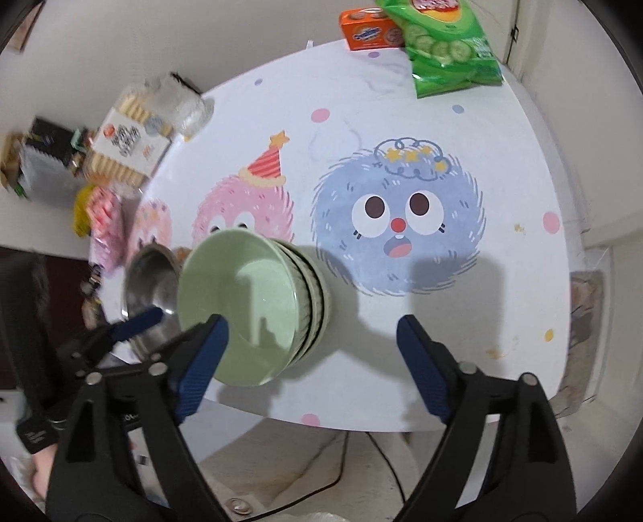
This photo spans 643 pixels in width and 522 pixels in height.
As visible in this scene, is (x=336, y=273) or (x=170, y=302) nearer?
(x=336, y=273)

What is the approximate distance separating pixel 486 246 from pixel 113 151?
0.565m

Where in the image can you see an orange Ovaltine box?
(368, 29)

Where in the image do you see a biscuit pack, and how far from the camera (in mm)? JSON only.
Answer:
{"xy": [128, 140], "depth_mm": 323}

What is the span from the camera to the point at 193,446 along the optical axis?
780 mm

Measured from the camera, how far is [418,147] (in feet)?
0.737

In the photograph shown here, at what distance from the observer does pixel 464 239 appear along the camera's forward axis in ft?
0.655

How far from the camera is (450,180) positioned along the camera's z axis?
0.688 feet

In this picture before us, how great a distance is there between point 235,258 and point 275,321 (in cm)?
6.4

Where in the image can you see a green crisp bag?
(446, 45)

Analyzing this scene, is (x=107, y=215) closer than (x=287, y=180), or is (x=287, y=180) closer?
(x=287, y=180)

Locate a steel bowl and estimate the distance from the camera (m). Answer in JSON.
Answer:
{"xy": [150, 278], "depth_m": 0.324}

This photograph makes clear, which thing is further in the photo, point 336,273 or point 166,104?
point 166,104

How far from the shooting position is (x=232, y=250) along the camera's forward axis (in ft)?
0.652

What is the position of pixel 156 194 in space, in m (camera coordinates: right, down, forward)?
(-0.284, -0.106, 0.381)

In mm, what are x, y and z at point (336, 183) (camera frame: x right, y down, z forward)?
(27, -74, 254)

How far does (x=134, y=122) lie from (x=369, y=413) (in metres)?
0.564

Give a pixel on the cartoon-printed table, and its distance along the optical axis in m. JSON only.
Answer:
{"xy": [441, 329], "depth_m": 0.198}

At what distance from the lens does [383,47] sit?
0.250m

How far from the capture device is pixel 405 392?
20.1 cm

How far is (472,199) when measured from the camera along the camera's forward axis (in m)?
0.199

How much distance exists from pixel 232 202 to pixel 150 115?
272 mm
